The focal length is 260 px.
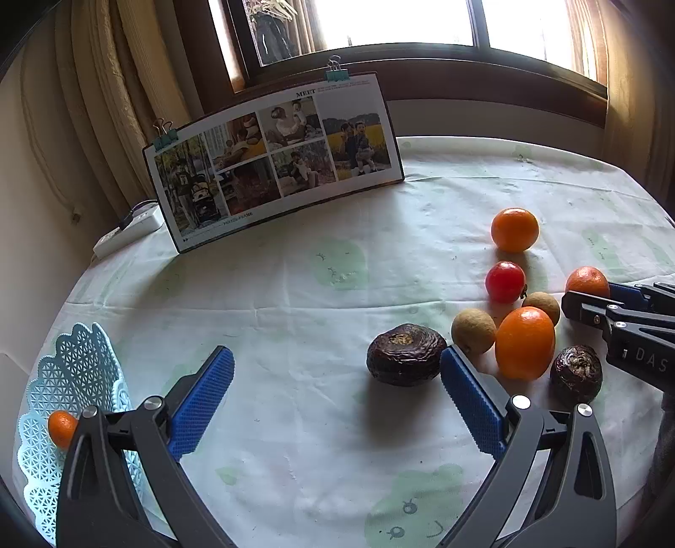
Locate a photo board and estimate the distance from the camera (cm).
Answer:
(274,160), 26.3 cm

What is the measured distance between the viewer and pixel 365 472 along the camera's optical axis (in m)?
0.100

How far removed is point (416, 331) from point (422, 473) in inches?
3.01

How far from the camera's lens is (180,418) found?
0.203 ft

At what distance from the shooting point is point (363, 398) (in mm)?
130

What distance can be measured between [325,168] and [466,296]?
20.5 centimetres

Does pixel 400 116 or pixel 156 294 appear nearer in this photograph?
pixel 156 294

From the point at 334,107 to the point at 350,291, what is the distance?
0.212 metres

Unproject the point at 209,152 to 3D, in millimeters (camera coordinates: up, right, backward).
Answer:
(140, -142, -243)

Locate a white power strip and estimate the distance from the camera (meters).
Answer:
(127, 232), 0.350 meters

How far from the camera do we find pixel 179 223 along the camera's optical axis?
0.878 feet

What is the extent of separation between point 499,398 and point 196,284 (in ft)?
0.837

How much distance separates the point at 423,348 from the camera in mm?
118

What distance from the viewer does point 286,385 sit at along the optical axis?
0.471 feet

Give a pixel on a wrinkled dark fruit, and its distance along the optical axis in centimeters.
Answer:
(406, 354), 11.8 centimeters

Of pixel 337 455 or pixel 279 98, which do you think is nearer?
pixel 337 455

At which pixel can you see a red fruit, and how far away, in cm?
(505, 281), 14.3 cm

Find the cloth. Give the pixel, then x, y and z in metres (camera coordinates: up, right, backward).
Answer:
(295, 295), at (-0.014, -0.030, -0.195)

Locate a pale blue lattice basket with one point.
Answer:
(80, 375)

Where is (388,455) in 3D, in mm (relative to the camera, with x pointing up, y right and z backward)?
(-89, 27, -105)

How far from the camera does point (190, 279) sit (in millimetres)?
240

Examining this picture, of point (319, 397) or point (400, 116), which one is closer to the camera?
point (319, 397)

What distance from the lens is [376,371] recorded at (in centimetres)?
12.1
